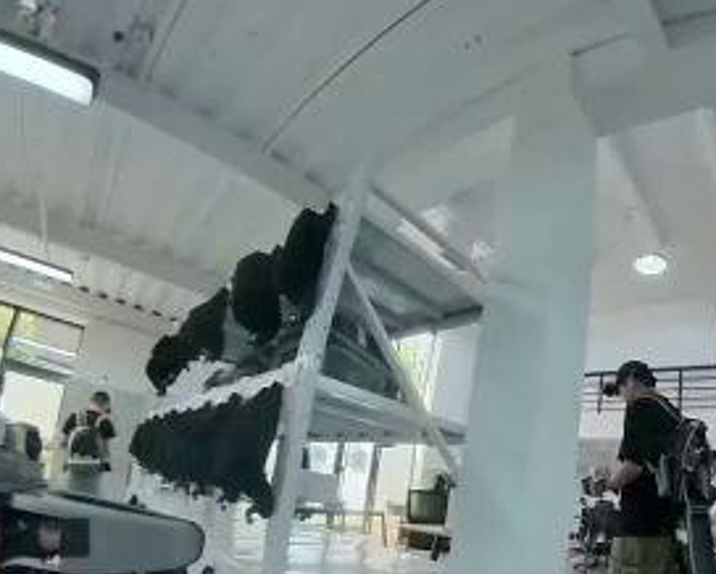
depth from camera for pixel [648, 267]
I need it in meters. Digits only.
5.11
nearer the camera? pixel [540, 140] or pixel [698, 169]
pixel [540, 140]
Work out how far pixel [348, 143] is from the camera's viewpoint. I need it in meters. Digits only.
2.15
